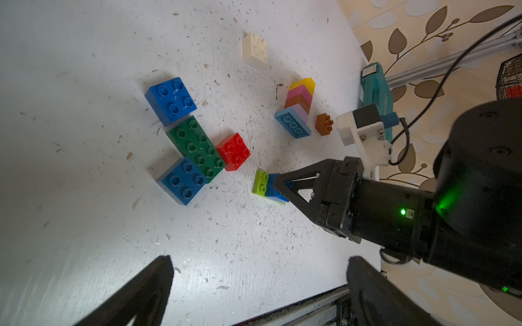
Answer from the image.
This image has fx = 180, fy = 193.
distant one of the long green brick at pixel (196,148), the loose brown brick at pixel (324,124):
loose brown brick
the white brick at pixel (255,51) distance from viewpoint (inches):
10
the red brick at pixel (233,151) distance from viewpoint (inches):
8
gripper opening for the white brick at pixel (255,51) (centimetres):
4
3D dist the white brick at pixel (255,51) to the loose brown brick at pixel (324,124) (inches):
8
